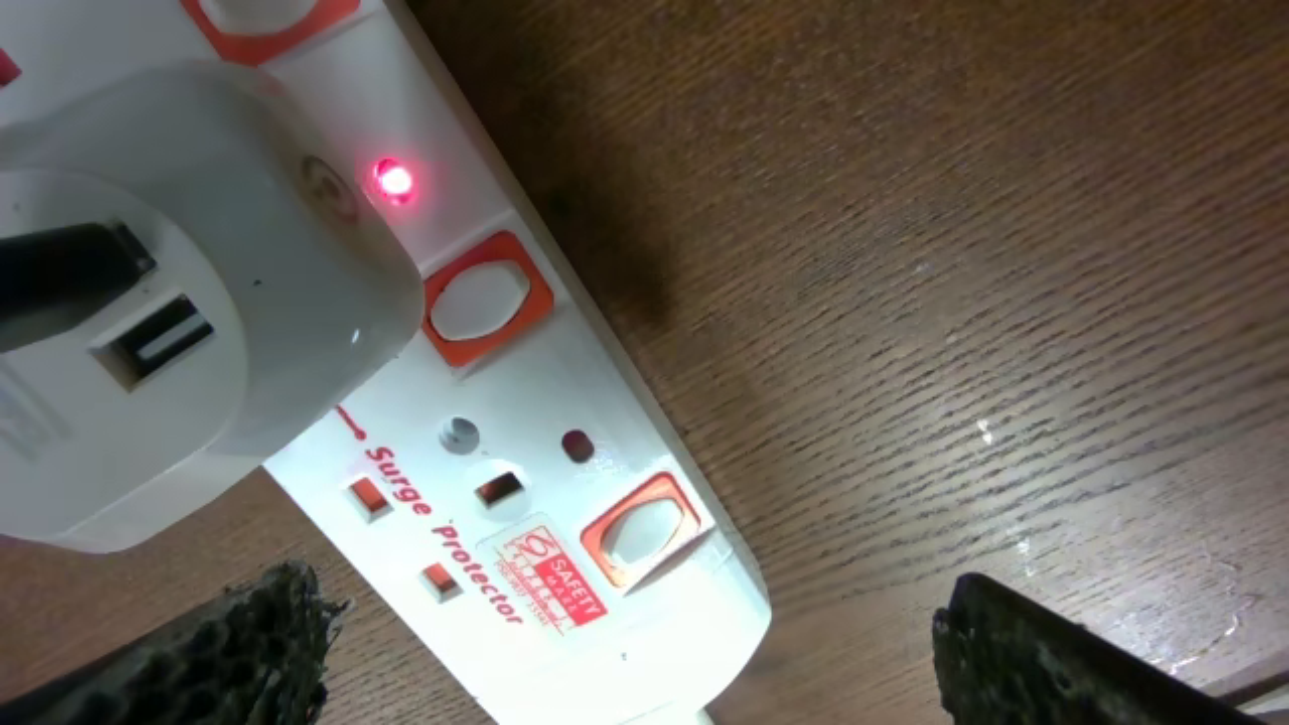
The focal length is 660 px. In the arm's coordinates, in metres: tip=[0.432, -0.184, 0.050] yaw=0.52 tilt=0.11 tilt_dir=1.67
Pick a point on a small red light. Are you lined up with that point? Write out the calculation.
Small red light: at (393, 182)
Where the gripper would land: (631, 490)
Error right in the picture ≈ -0.038 m
Error up in the picture ≈ 0.056 m
Picture right, in the arm's axes = (cos(yaw), sin(yaw)) = (cos(0.52), sin(0.52)) = (0.868, 0.497)
Picture up, in the arm's axes = (-sin(yaw), cos(yaw)) = (-0.497, 0.868)
Move = error right × picture right + error up × picture up = -0.038 × (0.868, 0.497) + 0.056 × (-0.497, 0.868) = (-0.061, 0.030) m
Goal = tip + move = (0.432, -0.184) + (-0.061, 0.030) = (0.371, -0.154) m
Length of the move = √((-0.061)² + 0.030²) = 0.068 m
Lined up (within 0.02 m)? 0.068 ≥ 0.02, so no
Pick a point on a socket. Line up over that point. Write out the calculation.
Socket: at (522, 484)
Where the gripper would land: (631, 490)
Error right in the picture ≈ -0.020 m
Error up in the picture ≈ 0.002 m
Picture right, in the arm's axes = (cos(yaw), sin(yaw)) = (cos(0.52), sin(0.52)) = (0.868, 0.497)
Picture up, in the arm's axes = (-sin(yaw), cos(yaw)) = (-0.497, 0.868)
Move = error right × picture right + error up × picture up = -0.020 × (0.868, 0.497) + 0.002 × (-0.497, 0.868) = (-0.018, -0.008) m
Goal = tip + move = (0.432, -0.184) + (-0.018, -0.008) = (0.414, -0.192) m
Length of the move = √((-0.018)² + (-0.008)²) = 0.01970 m
Lined up before the move (within 0.02 m)? 0.01970 < 0.02, so yes
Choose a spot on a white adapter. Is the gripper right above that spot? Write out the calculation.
White adapter: at (164, 345)
Where the gripper would land: (631, 490)
Error right in the picture ≈ -0.056 m
Error up in the picture ≈ 0.040 m
Picture right, in the arm's axes = (cos(yaw), sin(yaw)) = (cos(0.52), sin(0.52)) = (0.868, 0.497)
Picture up, in the arm's axes = (-sin(yaw), cos(yaw)) = (-0.497, 0.868)
Move = error right × picture right + error up × picture up = -0.056 × (0.868, 0.497) + 0.040 × (-0.497, 0.868) = (-0.068, 0.007) m
Goal = tip + move = (0.432, -0.184) + (-0.068, 0.007) = (0.364, -0.177) m
Length of the move = √((-0.068)² + 0.007²) = 0.068 m
Lined up (within 0.02 m)? 0.068 ≥ 0.02, so no
